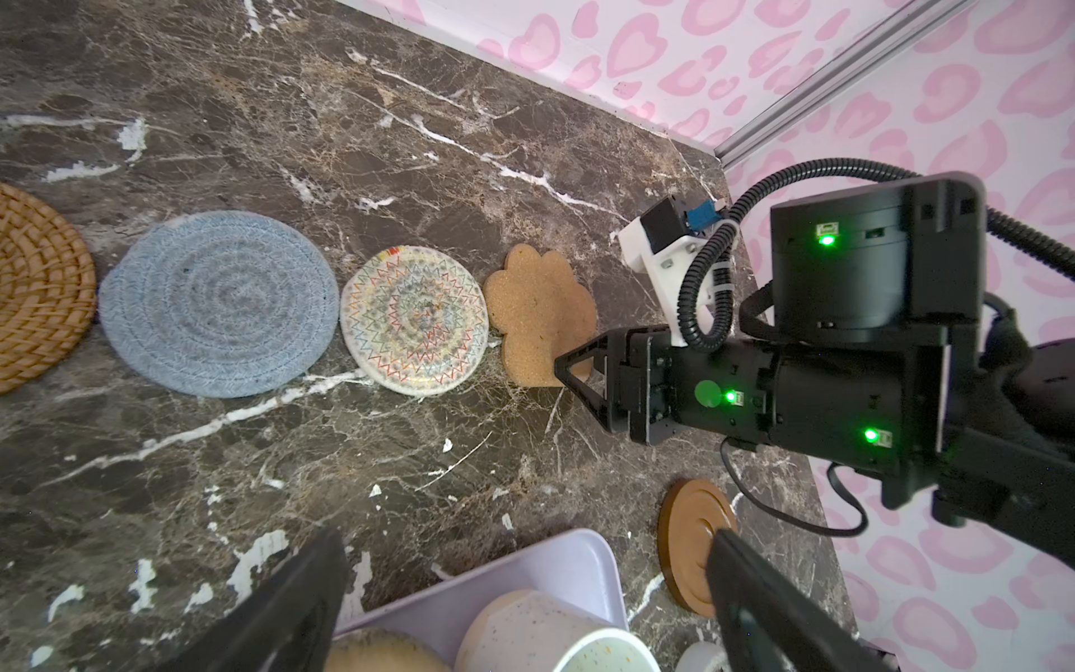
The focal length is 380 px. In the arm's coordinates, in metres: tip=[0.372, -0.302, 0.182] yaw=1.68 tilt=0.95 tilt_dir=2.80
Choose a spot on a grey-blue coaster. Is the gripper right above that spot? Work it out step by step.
Grey-blue coaster: pixel (218, 304)
Spot straight below the gripper: (371, 515)
Offset right in the image: about -0.098 m
Offset up in the image: about 0.105 m
Image right, in the arm's axes = (cos(yaw), sin(yaw)) = (cos(1.68), sin(1.68)) = (-0.109, 0.994)
Image up, in the arm's axes = (-sin(yaw), cos(yaw)) = (-0.994, -0.109)
Move = offset right * image right + offset up * image up = -0.098 * (-0.109, 0.994) + 0.105 * (-0.994, -0.109) = (-0.094, -0.109) m
New position = tip + move = (0.372, -0.302) + (-0.094, -0.109) = (0.278, -0.411) m
Distance to move = sqrt((-0.094)^2 + (-0.109)^2) = 0.144 m
Lined up (within 0.02 m)? 0.144 >= 0.02, so no
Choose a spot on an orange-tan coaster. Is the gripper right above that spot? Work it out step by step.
Orange-tan coaster: pixel (543, 311)
Spot straight below the gripper: (371, 515)
Offset right in the image: about 0.122 m
Offset up in the image: about 0.150 m
Image right, in the arm's axes = (cos(yaw), sin(yaw)) = (cos(1.68), sin(1.68)) = (-0.109, 0.994)
Image up, in the arm's axes = (-sin(yaw), cos(yaw)) = (-0.994, -0.109)
Move = offset right * image right + offset up * image up = 0.122 * (-0.109, 0.994) + 0.150 * (-0.994, -0.109) = (-0.162, 0.105) m
New position = tip + move = (0.372, -0.302) + (-0.162, 0.105) = (0.210, -0.197) m
Distance to move = sqrt((-0.162)^2 + 0.105^2) = 0.193 m
Lined up (within 0.02 m)? 0.193 >= 0.02, so no
